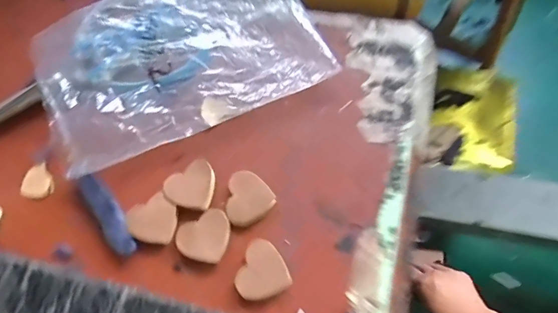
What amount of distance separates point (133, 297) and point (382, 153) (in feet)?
0.604

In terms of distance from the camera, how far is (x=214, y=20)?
1.005ft

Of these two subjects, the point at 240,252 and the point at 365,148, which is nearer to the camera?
the point at 240,252

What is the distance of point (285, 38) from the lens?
29.4cm

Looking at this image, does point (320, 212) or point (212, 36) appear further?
point (212, 36)

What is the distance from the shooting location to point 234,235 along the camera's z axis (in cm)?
25.9

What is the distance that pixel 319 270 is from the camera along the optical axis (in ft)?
0.817

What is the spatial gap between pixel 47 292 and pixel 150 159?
0.101 metres

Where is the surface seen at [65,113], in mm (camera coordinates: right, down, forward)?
(-152, -31, 284)

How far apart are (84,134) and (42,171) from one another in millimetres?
42

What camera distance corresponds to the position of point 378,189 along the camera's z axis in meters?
0.266

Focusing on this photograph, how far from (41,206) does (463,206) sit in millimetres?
681

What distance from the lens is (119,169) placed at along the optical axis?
27.2 centimetres

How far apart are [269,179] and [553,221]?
0.676 meters

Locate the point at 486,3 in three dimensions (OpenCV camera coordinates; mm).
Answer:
(575, -425, 1104)

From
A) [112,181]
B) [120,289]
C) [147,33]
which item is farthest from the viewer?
[147,33]

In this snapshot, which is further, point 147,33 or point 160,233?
point 147,33

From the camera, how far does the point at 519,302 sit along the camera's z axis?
873mm

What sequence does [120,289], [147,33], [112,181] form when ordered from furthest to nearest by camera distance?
[147,33] > [112,181] > [120,289]

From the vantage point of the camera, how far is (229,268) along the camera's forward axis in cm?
24.7

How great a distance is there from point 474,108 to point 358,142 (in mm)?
701

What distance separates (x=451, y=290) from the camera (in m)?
0.520

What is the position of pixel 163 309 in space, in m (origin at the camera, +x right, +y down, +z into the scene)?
(-0.067, 0.089, 0.232)
